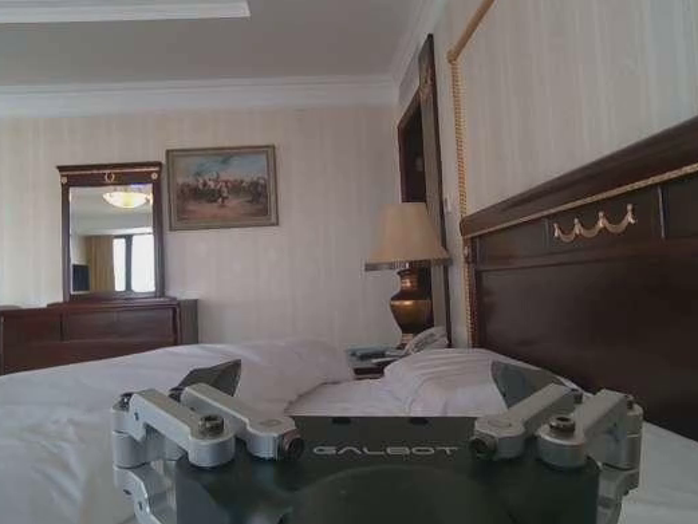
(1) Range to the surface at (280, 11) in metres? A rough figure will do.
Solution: 2.8 m
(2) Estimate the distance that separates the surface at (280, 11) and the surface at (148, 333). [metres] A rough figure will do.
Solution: 2.0 m
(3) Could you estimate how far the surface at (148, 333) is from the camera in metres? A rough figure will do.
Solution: 3.2 m
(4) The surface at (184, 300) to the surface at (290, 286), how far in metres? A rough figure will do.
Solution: 0.7 m
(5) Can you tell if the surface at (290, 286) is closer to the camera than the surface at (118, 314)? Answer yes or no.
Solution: no
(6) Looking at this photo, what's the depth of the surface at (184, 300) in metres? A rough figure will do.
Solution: 3.4 m
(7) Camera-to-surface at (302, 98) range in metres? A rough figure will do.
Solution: 3.8 m
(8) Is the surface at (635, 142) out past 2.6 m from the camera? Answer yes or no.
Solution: no
